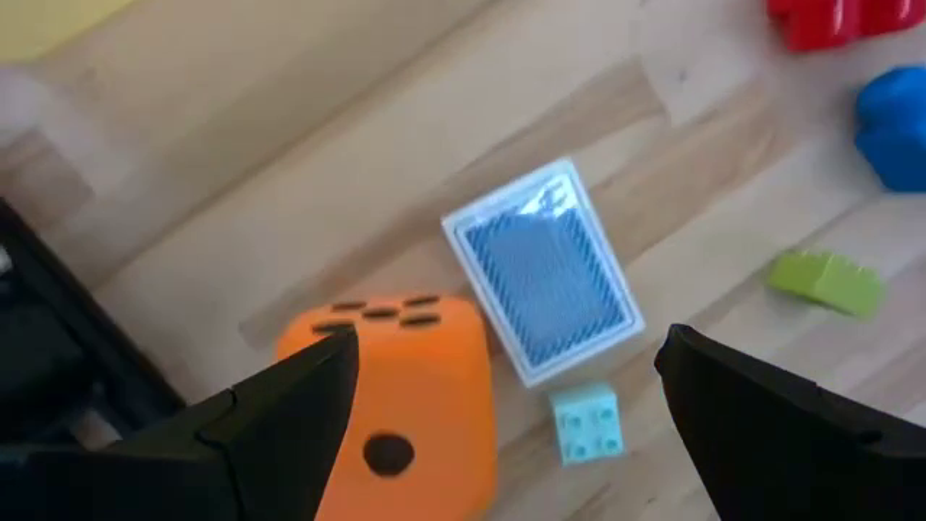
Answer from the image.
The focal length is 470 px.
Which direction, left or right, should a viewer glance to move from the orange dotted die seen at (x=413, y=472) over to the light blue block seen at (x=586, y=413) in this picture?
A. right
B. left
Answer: A
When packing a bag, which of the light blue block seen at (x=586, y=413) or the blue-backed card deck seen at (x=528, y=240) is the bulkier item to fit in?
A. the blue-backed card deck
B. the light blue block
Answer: A
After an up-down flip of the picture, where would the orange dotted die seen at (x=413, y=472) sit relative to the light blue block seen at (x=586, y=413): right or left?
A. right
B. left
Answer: B
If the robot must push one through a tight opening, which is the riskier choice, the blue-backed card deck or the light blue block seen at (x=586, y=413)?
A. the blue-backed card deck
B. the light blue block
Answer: A
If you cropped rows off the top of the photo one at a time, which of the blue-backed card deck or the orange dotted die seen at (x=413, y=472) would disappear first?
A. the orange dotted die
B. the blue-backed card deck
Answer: B
